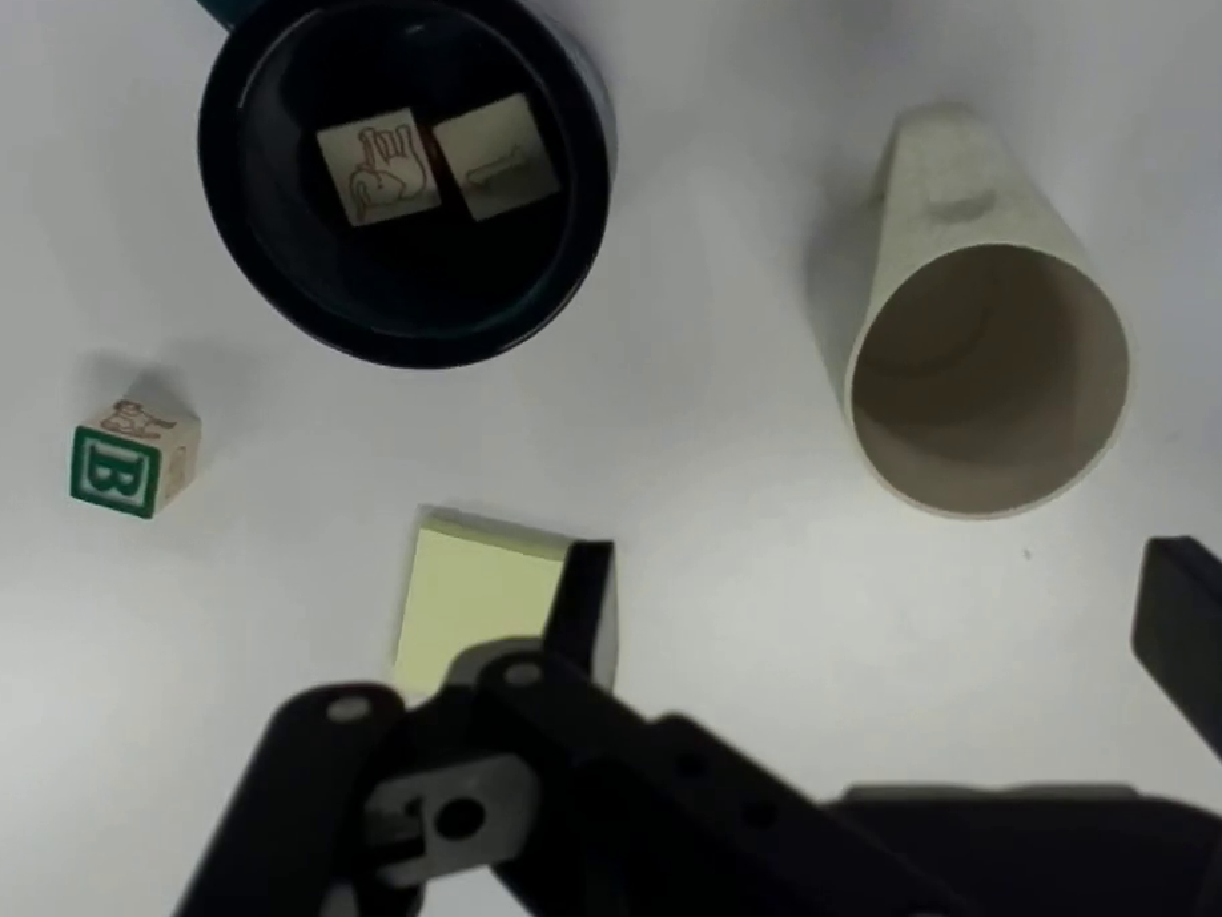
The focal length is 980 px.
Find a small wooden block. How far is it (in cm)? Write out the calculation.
Position in the image: (135, 442)
Opposite edges: (119, 510), (145, 407)
Size in pixels = √((145 − 119)² + (510 − 407)²) = 106 px
Actual size ≈ 3.9 cm
Depth = focal length × actual size ÷ size in pixels = 980 × 3.9 ÷ 106 = 36.1 cm
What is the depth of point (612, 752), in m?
0.093
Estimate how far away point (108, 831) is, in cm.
46.8
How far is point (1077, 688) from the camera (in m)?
0.431
